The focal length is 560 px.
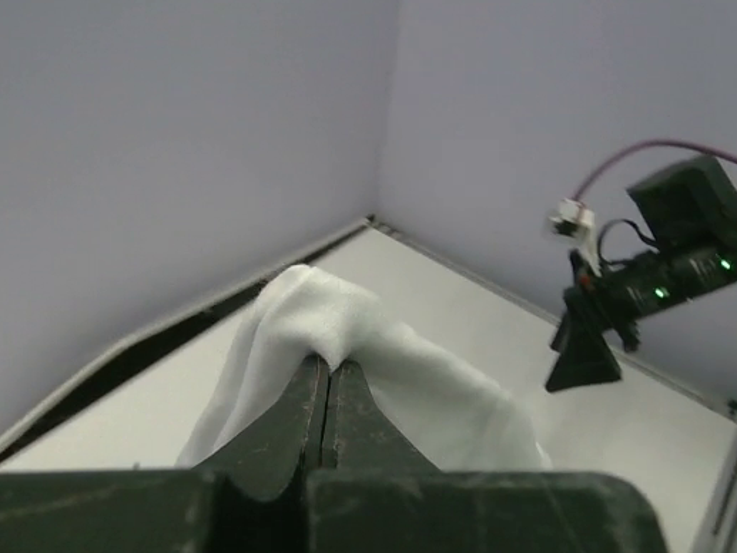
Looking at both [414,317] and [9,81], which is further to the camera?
[414,317]

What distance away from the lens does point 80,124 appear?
59.2 centimetres

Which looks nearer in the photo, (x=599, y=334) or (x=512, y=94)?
(x=599, y=334)

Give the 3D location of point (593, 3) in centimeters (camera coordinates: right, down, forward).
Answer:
(29.5, -35.7, 75.3)

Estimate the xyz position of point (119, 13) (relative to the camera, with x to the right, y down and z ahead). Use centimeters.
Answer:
(-25.4, -26.7, 57.2)

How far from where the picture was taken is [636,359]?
92.8 cm

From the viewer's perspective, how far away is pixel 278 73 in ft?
2.579

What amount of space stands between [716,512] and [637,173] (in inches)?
18.53

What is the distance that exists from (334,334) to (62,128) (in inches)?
22.16

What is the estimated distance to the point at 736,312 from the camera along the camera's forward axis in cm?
82.8

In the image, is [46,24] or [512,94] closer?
[46,24]

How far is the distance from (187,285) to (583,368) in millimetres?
580

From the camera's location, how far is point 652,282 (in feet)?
1.727

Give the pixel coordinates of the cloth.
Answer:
[365, 364]

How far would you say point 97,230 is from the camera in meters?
0.675

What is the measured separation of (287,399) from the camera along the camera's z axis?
0.357 ft

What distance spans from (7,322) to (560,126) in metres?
0.799

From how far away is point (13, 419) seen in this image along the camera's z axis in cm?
70.9
